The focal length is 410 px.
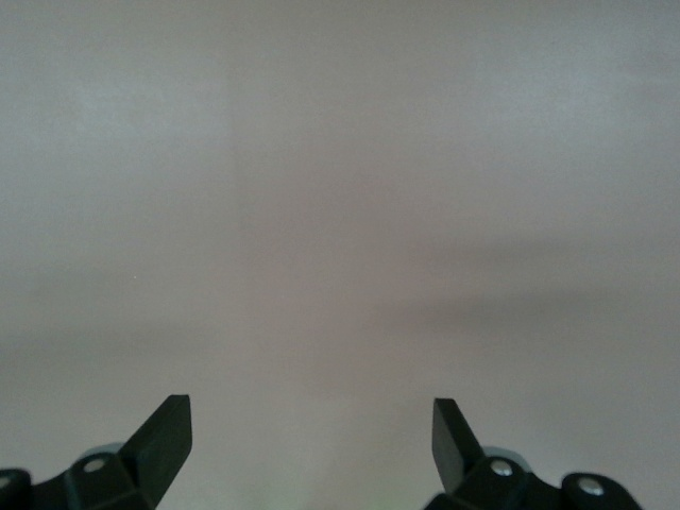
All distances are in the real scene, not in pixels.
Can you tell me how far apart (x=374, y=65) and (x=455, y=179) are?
0.17 metres

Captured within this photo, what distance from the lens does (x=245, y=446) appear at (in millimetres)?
591

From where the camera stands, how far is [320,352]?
56.2 centimetres

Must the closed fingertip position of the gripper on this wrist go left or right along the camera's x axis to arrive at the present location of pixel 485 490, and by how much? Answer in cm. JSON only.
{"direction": "right", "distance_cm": 4.4}

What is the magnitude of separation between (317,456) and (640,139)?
0.61 m

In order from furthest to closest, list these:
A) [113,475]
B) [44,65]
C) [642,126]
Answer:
[642,126] > [44,65] > [113,475]

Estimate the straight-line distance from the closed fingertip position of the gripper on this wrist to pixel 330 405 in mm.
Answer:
443

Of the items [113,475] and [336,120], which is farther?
[336,120]

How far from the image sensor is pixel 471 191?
518mm

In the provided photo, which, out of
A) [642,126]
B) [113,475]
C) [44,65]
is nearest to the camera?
[113,475]

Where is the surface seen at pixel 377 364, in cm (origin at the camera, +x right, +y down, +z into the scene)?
(4.8, 15.0, 56.8)

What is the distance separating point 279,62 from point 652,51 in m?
0.44

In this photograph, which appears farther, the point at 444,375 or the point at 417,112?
the point at 444,375

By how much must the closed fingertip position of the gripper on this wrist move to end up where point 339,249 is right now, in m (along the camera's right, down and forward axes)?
(0.007, -0.069, 0.366)

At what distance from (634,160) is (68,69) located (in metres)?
0.70

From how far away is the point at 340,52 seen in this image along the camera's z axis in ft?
1.56

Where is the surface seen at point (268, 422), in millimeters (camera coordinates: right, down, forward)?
(-106, 236, 583)

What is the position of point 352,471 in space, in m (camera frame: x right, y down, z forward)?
(0.014, 0.318, 0.606)

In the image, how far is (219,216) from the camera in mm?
516

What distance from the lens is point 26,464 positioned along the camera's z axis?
1.922 ft

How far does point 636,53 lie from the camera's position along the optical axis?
0.49 m

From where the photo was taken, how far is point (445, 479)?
0.13 m

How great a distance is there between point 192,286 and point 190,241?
59 mm

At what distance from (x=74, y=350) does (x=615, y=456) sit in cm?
79.6

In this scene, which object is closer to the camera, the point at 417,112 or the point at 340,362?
the point at 417,112

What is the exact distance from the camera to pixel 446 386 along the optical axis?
57.9cm

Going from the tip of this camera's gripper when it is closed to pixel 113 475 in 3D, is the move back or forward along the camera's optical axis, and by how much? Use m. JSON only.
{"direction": "back", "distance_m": 0.061}
